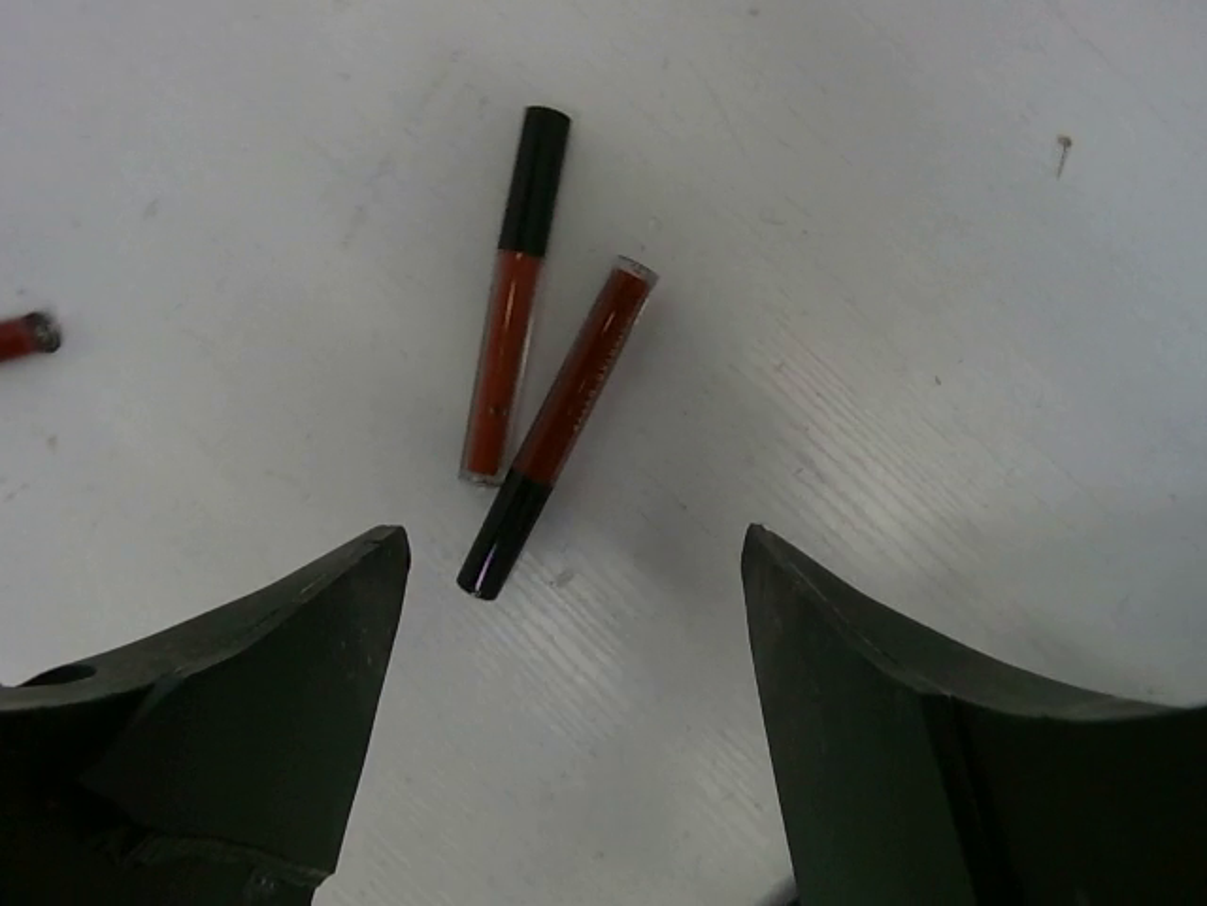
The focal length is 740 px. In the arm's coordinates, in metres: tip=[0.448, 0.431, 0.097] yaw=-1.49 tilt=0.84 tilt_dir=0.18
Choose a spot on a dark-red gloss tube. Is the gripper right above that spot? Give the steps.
Dark-red gloss tube: pixel (27, 335)
Where the gripper would land: (609, 510)
Error right in the image ≈ -0.177 m
Error up in the image ≈ 0.051 m
Image right, in the arm's axes = (cos(yaw), sin(yaw)) = (cos(-1.49), sin(-1.49)) = (0.081, -0.997)
Image up, in the arm's axes = (-sin(yaw), cos(yaw)) = (0.997, 0.081)
Move = error right × image right + error up × image up = -0.177 × (0.081, -0.997) + 0.051 × (0.997, 0.081) = (0.037, 0.181) m
Goal = tip + move = (0.448, 0.431) + (0.037, 0.181) = (0.485, 0.612) m
Length of the move = √(0.037² + 0.181²) = 0.185 m
Lined up (within 0.02 m)? 0.185 ≥ 0.02, so no
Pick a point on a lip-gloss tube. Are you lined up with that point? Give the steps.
Lip-gloss tube: pixel (585, 372)
Where the gripper would land: (609, 510)
Error right in the image ≈ -0.006 m
Error up in the image ≈ 0.040 m
Image right, in the arm's axes = (cos(yaw), sin(yaw)) = (cos(-1.49), sin(-1.49)) = (0.081, -0.997)
Image up, in the arm's axes = (-sin(yaw), cos(yaw)) = (0.997, 0.081)
Move = error right × image right + error up × image up = -0.006 × (0.081, -0.997) + 0.040 × (0.997, 0.081) = (0.039, 0.009) m
Goal = tip + move = (0.448, 0.431) + (0.039, 0.009) = (0.487, 0.440) m
Length of the move = √(0.039² + 0.009²) = 0.040 m
Lined up (within 0.02 m)? 0.040 ≥ 0.02, so no
